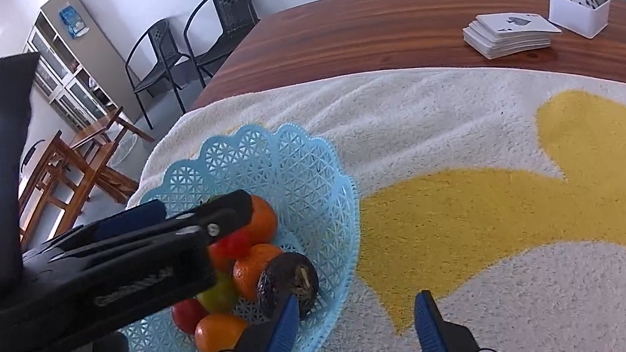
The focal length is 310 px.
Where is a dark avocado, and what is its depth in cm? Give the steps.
Location: (287, 283)
Opposite edges: (258, 285), (318, 285)
Span in the image = 318 − 258 = 60 px
Physical span ≈ 3.4 cm
Depth = focal length × physical span ÷ span in the image = 310 × 3.4 ÷ 60 = 17.6 cm
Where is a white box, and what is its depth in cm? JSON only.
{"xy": [579, 12], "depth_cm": 25.2}
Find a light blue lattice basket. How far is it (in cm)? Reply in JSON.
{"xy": [310, 191], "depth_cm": 21.6}
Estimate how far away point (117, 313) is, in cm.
7.0
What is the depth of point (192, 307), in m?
0.193
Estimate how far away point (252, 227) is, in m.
0.202
